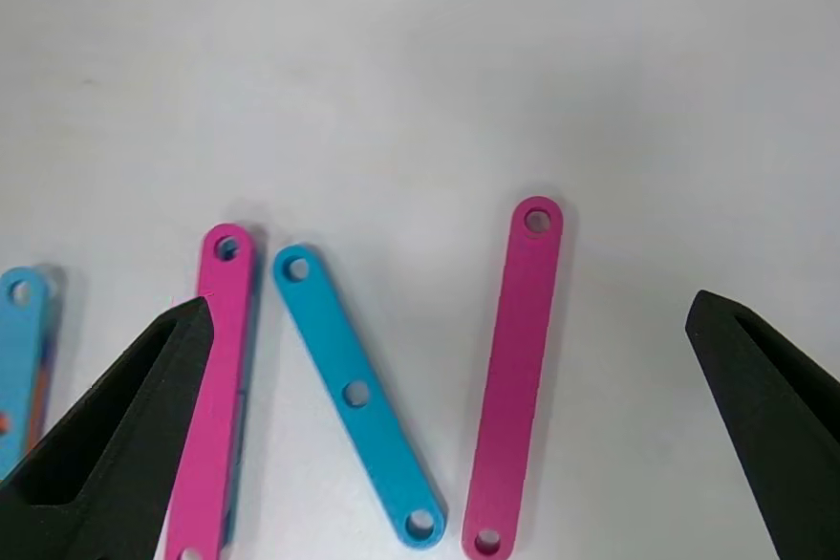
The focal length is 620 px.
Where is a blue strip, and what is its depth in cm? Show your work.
Pixel: (340, 359)
Edges: (286, 249), (431, 546)
Apparent size = √((431 − 286)² + (546 − 249)²) = 331 px
Physical size ≈ 11.6 cm
Distance from the camera = focal length × physical size / apparent size = 620 × 11.6 / 331 = 21.7 cm
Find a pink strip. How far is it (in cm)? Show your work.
Pixel: (535, 232)
Edges: (487, 377), (538, 385)
Apparent size = √((538 − 487)² + (385 − 377)²) = 52 px
Physical size ≈ 1.7 cm
Distance from the camera = focal length × physical size / apparent size = 620 × 1.7 / 52 = 20.3 cm
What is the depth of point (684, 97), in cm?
21.7
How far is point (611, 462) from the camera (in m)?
0.212
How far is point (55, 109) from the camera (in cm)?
24.9
